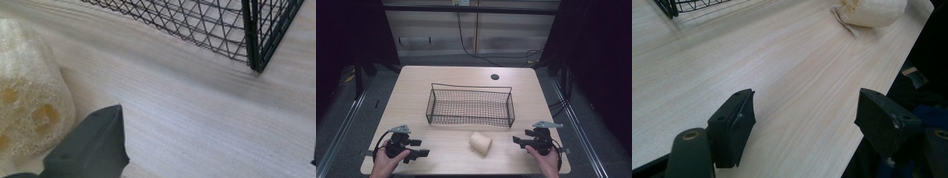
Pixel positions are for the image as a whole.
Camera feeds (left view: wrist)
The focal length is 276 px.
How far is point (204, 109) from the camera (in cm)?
17.1
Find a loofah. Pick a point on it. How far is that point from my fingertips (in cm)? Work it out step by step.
Where the fingertips would meet: pixel (217, 120), depth ≈ 11.2 cm
Loofah: pixel (0, 89), depth ≈ 14.3 cm
Ahead = object depth - fingertip depth = 14.3 - 11.2 = 3.1 cm
Right of the fingertips ≈ -11.1 cm
Down from the fingertips ≈ -1.5 cm
Distance = √(ahead² + right² + down²) = √(3.1² + (-11.1)² + (-1.5)²) = 11.6 cm
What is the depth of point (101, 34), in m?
0.228
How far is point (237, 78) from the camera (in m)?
0.175
